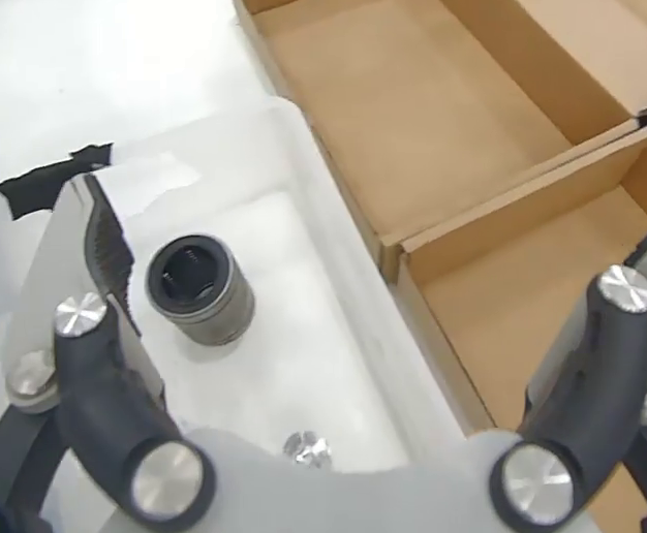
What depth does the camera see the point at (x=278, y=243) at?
377 mm.
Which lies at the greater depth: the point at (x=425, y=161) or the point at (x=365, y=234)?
The point at (x=425, y=161).
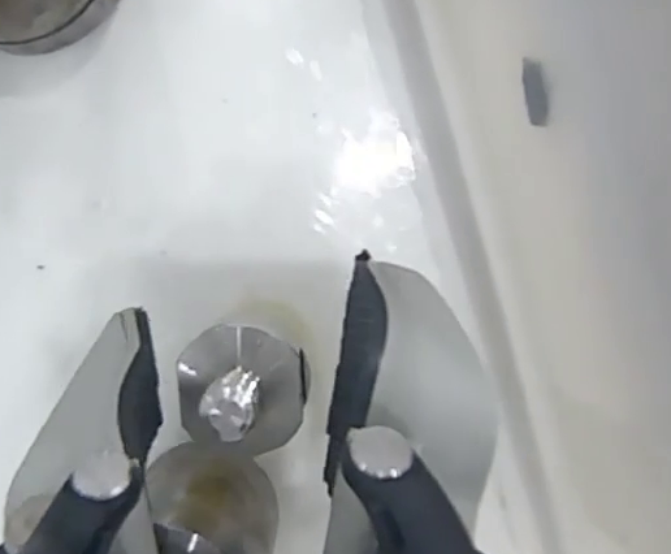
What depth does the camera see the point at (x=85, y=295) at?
152 mm.
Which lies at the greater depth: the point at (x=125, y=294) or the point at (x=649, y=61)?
The point at (x=125, y=294).
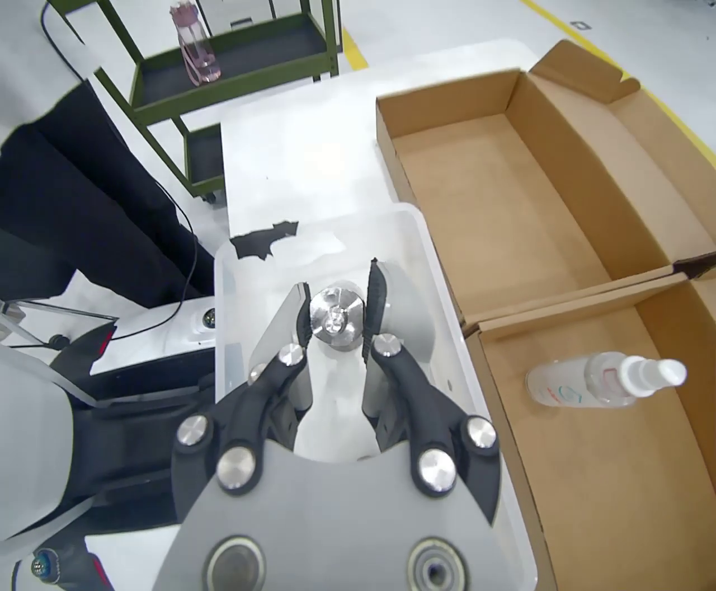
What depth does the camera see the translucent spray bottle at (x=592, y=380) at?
172 mm.
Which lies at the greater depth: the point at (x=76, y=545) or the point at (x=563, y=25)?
The point at (x=563, y=25).
